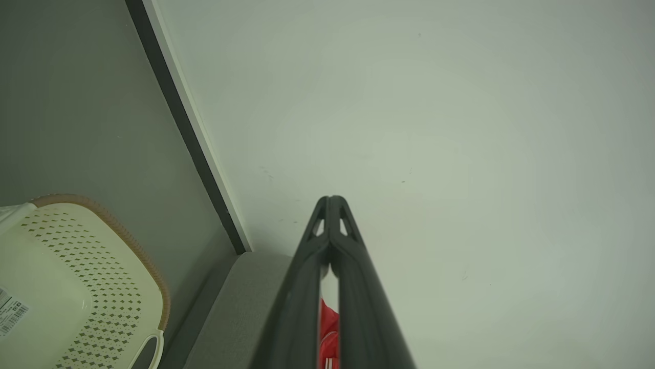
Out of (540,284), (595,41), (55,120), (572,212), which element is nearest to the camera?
(55,120)

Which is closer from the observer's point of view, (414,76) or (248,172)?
(414,76)

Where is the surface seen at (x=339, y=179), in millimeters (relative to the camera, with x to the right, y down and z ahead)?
(31, -49, 697)

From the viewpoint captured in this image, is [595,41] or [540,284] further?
[540,284]

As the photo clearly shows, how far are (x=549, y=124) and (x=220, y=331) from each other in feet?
2.928

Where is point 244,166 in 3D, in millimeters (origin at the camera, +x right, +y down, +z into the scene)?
(-232, -83, 689)

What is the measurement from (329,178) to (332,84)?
0.244 metres

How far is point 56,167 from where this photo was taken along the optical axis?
387 mm

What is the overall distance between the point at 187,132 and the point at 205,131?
0.058 metres

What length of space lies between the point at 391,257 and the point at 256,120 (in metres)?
0.554

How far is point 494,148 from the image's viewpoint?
576 mm

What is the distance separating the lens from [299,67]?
21.43 inches

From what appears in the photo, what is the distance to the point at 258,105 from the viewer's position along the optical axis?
0.594m

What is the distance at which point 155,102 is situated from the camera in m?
0.604

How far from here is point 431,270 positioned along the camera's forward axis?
77.8 centimetres

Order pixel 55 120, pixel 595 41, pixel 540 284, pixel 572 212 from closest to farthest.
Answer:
pixel 55 120
pixel 595 41
pixel 572 212
pixel 540 284

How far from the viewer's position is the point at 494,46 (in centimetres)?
49.5

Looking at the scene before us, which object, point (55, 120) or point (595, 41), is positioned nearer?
point (55, 120)

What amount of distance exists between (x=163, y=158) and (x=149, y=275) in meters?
0.342

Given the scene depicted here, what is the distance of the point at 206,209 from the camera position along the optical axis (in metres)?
0.768

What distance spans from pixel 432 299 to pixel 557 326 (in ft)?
1.669

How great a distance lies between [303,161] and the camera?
674 mm

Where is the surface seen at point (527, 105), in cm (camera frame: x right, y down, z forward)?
(44.1, -20.1, 53.4)
